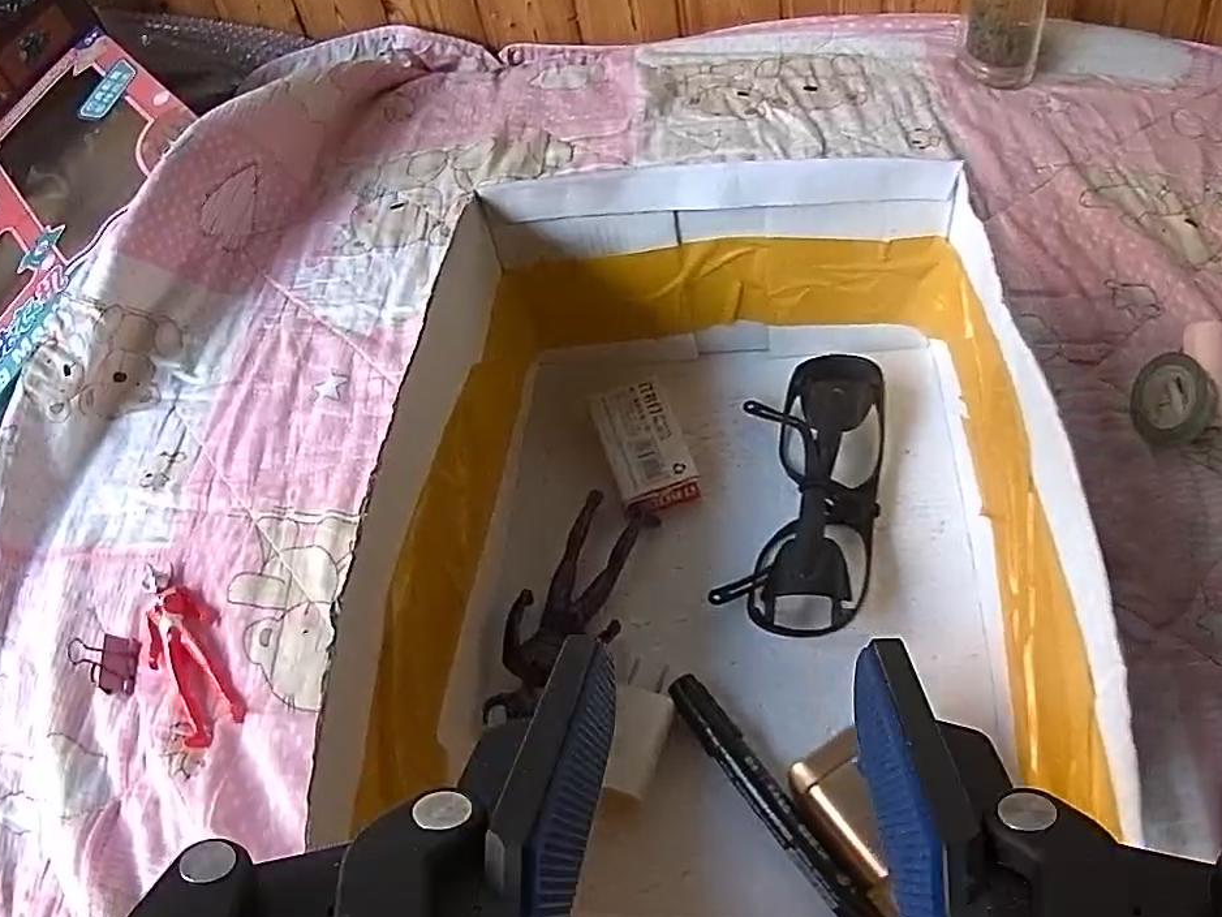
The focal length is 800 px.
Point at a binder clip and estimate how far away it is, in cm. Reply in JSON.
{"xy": [104, 661], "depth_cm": 33.6}
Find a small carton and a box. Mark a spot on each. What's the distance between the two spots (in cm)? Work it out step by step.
Small carton: pixel (649, 437), depth ≈ 38.4 cm
Box: pixel (421, 404), depth ≈ 28.5 cm
Gap in the image plane ≈ 7.8 cm
Depth gap = 38.4 - 28.5 = 9.9 cm
Distance = √(gap in the image plane² + depth gap²) = √(7.8² + 9.9²) = 12.6 cm
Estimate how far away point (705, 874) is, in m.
0.280
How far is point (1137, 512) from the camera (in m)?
0.357
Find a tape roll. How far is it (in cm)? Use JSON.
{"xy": [1177, 397], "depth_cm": 36.9}
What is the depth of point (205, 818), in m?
0.287
